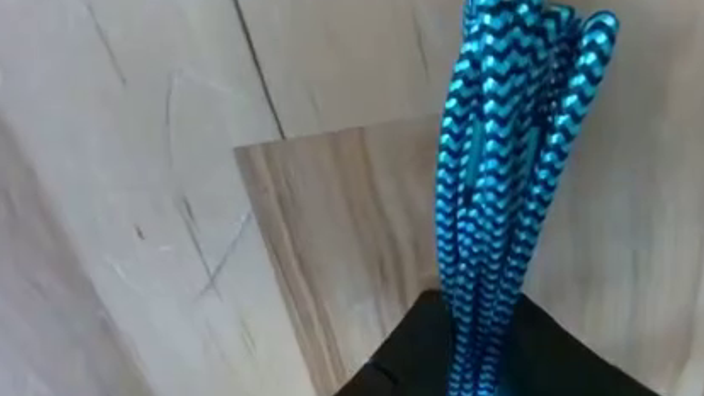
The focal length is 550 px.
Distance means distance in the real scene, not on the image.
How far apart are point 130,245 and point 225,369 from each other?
0.028m

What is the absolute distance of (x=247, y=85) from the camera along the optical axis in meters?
0.071

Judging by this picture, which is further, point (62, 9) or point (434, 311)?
point (434, 311)

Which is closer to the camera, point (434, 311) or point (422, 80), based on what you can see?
point (422, 80)

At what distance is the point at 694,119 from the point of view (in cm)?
7.2

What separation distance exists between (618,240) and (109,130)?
0.245 feet

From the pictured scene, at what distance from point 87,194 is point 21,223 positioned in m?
0.011

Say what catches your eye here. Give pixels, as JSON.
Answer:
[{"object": "blue-and-black braided cable", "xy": [517, 179]}]

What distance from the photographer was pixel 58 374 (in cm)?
9.7

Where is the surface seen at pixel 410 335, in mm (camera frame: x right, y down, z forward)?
(9, 21, 83)

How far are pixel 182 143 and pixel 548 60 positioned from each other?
0.157ft

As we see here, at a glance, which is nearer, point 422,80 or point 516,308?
point 422,80

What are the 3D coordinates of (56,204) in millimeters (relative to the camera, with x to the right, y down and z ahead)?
(-40, 1, 80)

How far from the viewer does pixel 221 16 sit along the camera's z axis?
6.7cm

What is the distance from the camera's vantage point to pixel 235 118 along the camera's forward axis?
74mm

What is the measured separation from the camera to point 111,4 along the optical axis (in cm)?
6.7

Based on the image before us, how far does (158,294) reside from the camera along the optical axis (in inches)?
3.48

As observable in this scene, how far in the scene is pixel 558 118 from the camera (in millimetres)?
71
